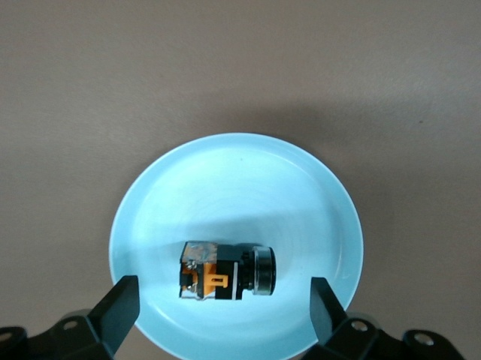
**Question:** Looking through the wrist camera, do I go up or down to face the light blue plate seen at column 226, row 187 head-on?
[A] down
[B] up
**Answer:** B

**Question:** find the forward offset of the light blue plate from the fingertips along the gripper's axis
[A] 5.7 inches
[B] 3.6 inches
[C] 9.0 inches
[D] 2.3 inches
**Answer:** D

